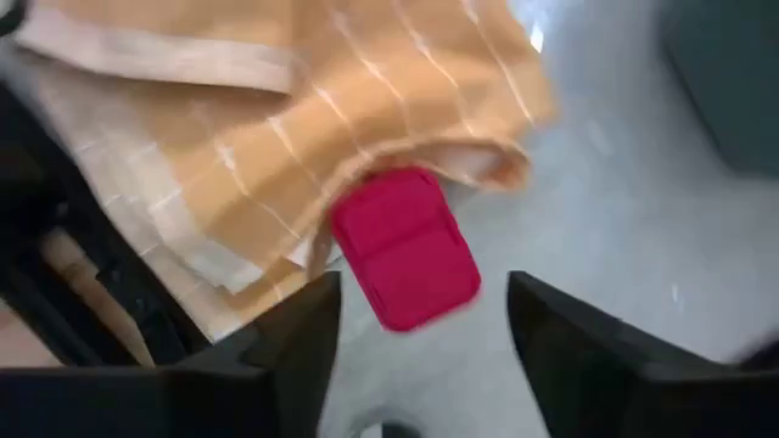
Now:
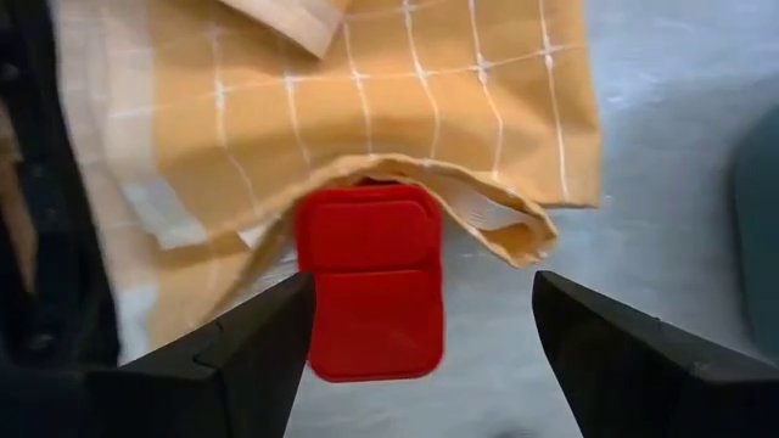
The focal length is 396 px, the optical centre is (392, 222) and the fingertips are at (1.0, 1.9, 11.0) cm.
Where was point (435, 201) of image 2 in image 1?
[428, 169]
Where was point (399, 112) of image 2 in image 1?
[370, 109]
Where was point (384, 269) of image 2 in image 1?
[412, 237]
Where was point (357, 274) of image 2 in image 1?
[394, 249]
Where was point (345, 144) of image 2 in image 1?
[338, 153]
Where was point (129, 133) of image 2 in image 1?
[171, 216]
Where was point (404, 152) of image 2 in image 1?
[387, 139]
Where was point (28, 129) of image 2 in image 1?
[92, 245]
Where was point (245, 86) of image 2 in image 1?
[242, 141]
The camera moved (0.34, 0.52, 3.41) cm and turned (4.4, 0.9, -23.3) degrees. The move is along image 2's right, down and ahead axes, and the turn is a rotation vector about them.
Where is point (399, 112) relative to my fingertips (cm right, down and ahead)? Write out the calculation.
Match in image 1: (370, 109)
Lens distortion: small
With the camera's turn undone = (370, 109) rotated by (-4.4, -0.9, 23.3) degrees = (404, 140)
Parallax in y = 140 - 112 = 28 px
Pixels from centre = 140 - 222 = -82 px
Depth = (focal length × move down - pixels from centre × move ahead) / parallax = (396 × 0.52 - (-82) × 3.41) / 28 = (205.92 - (-279.62)) / 28 = 485.54 / 28 = 17.3 cm
Right of the camera = (x - centre x) × depth / focal length = (399 - 392) × 17.3 / 396 = 0.3 cm
Down from the camera = (y - centre y) × depth / focal length = (112 - 222) × 17.3 / 396 = -4.8 cm
From the fingertips = (right, down, depth) - fingertips = (0.3, -4.8, 17.3) - (1.0, 1.9, 11.0) = (-0.7, -6.7, 6.3) cm
Would the fingertips close on that exact spot? no
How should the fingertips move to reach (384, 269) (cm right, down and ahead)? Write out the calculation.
Match in image 1: (412, 237)
Lens distortion: small
With the camera's turn undone = (412, 237) rotated by (-4.4, -0.9, 23.3) degrees = (392, 272)
Parallax in x = 392 - 384 = 8 px, too small to triangulate
Depth ≈ 12.2 cm
Right of the camera = (x - centre x) × depth / focal length = (384 - 392) × 12.2 / 396 = -0.2 cm
Down from the camera = (y - centre y) × depth / focal length = (269 - 222) × 12.2 / 396 = 1.4 cm
From the fingertips = (right, down, depth) - fingertips = (-0.2, 1.4, 12.2) - (1.0, 1.9, 11.0) = (-1.2, -0.5, 1.2) cm
Would the fingertips close on that exact spot? maybe
